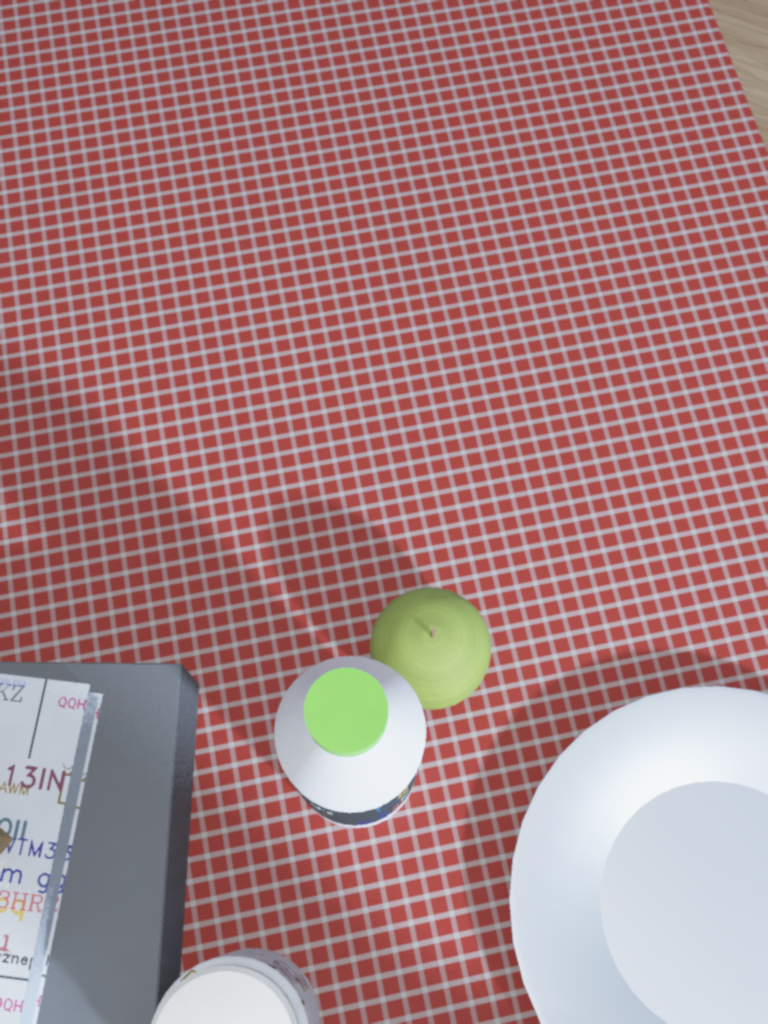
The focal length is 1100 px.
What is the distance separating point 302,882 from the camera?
20.93 inches

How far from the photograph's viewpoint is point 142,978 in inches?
18.36

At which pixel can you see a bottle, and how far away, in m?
(351,739), 0.386 m

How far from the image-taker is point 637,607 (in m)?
0.577

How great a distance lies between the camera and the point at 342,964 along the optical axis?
0.520m

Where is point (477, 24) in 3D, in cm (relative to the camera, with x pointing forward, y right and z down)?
(70.4, 6.0, -31.2)

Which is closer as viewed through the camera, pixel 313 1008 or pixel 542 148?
pixel 313 1008

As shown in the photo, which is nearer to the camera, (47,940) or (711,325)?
(47,940)

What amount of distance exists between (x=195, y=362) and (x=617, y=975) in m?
0.386

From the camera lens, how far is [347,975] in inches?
20.39

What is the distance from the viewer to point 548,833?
52.6 cm

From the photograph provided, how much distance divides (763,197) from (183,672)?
0.441 m

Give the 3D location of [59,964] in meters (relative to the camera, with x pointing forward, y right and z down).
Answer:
(0.468, -0.138, 0.192)

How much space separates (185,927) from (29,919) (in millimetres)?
95

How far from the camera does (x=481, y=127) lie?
678 mm

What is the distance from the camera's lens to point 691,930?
1.710 feet

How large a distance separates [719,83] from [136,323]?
1.283 ft

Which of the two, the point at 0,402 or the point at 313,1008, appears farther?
the point at 0,402
